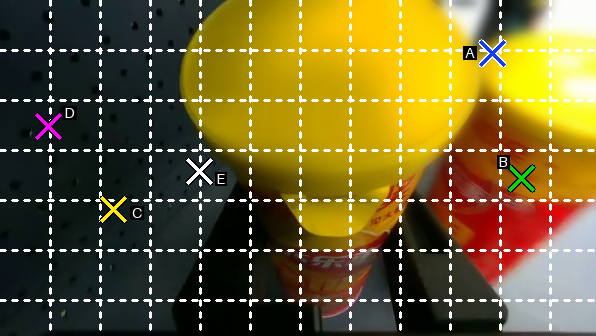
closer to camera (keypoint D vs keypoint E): keypoint D
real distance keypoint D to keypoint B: 11in
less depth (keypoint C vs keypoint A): keypoint A
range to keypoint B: 5in
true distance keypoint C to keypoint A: 12in
